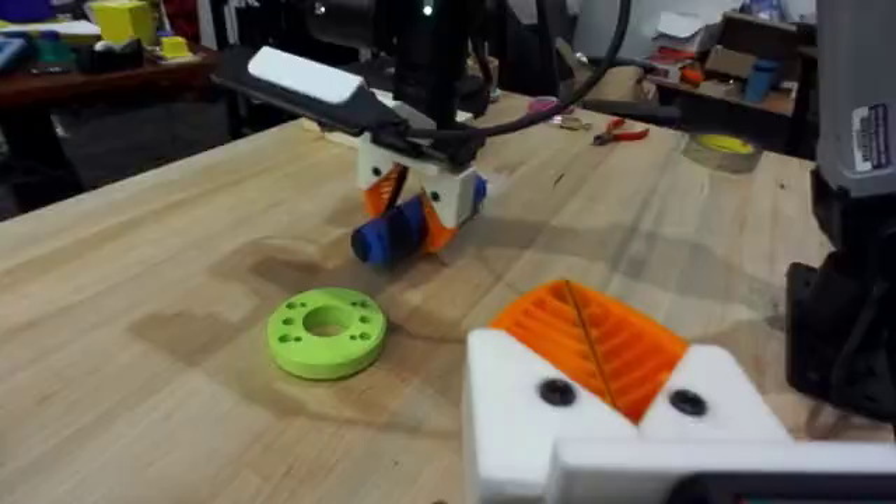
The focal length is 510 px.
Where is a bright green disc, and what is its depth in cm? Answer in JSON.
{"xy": [328, 324], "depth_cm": 40.8}
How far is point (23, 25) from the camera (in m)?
1.434
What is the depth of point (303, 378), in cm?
36.5
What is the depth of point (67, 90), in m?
1.194
